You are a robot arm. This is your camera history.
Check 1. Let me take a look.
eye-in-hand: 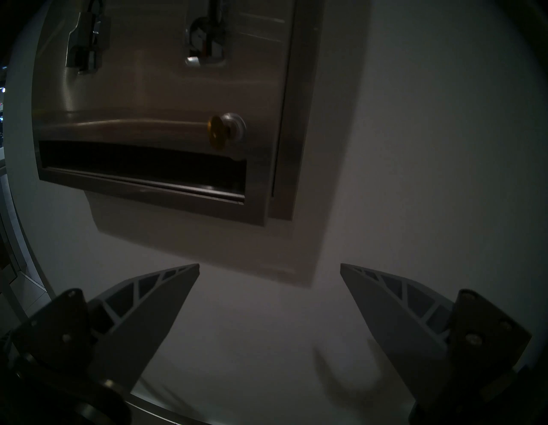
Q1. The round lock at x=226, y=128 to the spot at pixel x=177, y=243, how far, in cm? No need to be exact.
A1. 19

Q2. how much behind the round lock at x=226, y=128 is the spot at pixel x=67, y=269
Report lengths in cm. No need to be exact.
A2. 22

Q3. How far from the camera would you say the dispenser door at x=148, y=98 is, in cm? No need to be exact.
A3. 16

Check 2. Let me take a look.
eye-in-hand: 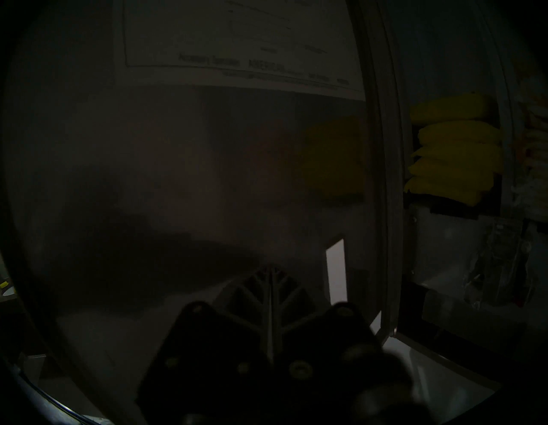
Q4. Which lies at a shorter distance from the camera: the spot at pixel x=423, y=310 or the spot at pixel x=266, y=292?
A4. spot at pixel x=266, y=292

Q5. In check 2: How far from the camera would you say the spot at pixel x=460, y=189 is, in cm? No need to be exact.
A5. 18

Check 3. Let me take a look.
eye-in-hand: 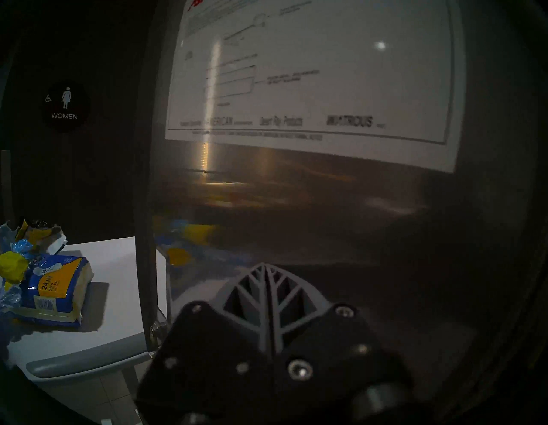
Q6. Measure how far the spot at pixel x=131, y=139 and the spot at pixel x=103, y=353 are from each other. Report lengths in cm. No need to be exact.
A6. 140

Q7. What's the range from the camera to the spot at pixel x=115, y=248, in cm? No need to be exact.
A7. 58

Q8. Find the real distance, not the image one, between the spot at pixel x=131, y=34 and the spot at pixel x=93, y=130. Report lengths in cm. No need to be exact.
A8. 66

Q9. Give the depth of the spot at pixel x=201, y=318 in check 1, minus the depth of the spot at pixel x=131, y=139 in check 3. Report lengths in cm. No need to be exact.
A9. -96

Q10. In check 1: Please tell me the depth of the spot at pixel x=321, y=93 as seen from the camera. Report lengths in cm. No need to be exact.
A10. 18

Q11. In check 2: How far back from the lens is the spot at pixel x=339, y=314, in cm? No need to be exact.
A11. 7

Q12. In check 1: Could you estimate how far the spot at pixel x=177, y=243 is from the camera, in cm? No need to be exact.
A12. 27

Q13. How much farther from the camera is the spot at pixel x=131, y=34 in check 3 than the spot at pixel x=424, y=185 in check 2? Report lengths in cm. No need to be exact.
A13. 82

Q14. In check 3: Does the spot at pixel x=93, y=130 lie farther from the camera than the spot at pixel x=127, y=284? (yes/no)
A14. Yes

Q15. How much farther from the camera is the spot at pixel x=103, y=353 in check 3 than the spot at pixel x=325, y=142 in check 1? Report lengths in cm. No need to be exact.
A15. 6

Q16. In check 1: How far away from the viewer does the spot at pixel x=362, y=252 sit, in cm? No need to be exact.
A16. 23

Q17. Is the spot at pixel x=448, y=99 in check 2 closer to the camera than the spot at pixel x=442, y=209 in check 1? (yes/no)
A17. Yes

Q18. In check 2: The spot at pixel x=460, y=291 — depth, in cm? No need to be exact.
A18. 19

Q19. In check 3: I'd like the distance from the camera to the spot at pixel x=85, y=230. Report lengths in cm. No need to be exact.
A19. 119

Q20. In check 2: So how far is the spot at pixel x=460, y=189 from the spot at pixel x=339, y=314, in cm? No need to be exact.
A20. 20

